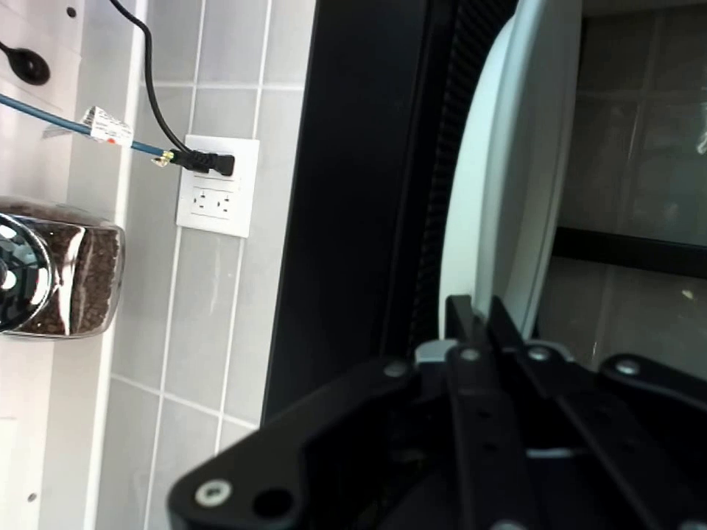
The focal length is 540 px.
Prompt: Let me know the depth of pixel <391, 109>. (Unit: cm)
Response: 19.2 cm.

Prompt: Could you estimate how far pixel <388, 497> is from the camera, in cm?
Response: 11.4 cm.

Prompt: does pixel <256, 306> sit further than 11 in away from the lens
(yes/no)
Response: Yes.

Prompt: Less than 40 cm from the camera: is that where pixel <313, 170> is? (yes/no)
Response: Yes.

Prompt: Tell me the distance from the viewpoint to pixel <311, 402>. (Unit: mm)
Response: 109 mm.

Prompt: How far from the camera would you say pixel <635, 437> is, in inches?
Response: 3.5 in.

